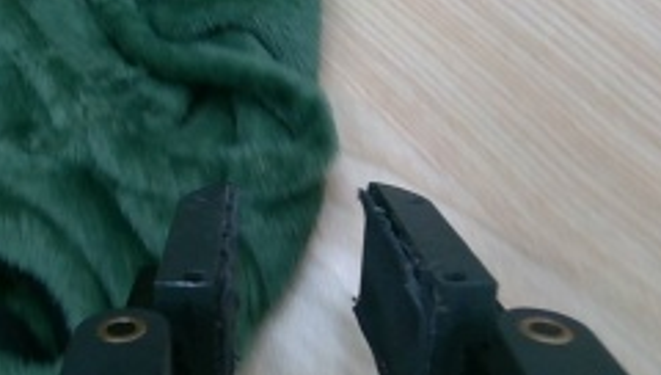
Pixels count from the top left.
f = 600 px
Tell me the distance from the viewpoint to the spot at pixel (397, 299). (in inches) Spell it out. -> three inches
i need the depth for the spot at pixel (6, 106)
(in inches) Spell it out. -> five inches
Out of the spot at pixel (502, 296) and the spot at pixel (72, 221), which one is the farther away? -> the spot at pixel (502, 296)
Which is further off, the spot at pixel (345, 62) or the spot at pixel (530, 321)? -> the spot at pixel (345, 62)
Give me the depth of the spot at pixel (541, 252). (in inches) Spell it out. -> six inches
